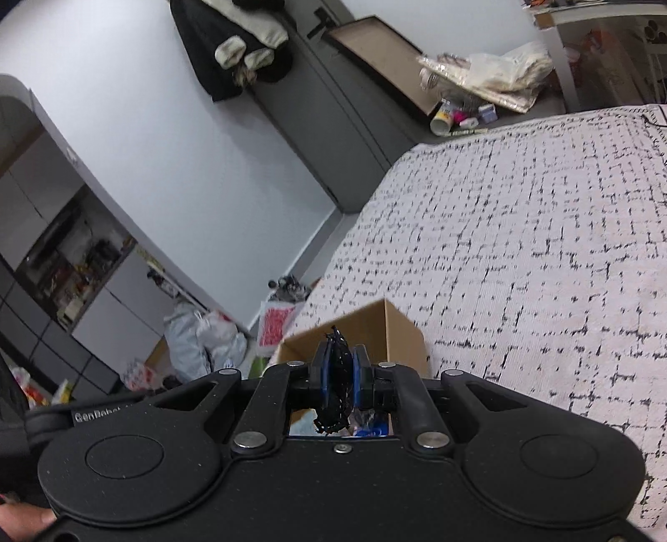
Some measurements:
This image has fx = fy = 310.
Input: In terms of distance to the camera, which is greater: the point at (180, 176) or the point at (518, 36)?
Output: point at (180, 176)
Input: More than 200 mm between the camera and the point at (436, 274)?
Output: yes
Input: What's the depth to the point at (127, 258)? I need it in millimetres. Number only.
Output: 2015
Input: Camera distance of the point at (169, 130)? I need it in millimetres. Number only.
Output: 1169
Input: What's the depth to the point at (176, 121)? I need it in millimetres. Number only.
Output: 1186
